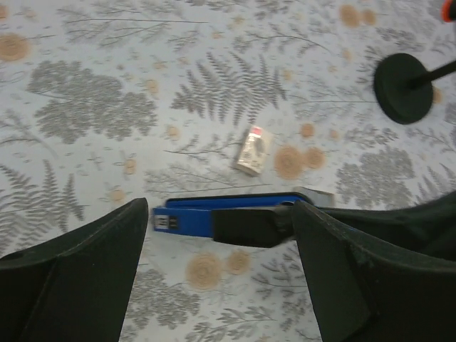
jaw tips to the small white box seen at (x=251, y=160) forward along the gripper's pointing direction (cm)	13.9
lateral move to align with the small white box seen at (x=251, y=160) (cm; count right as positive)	3.4
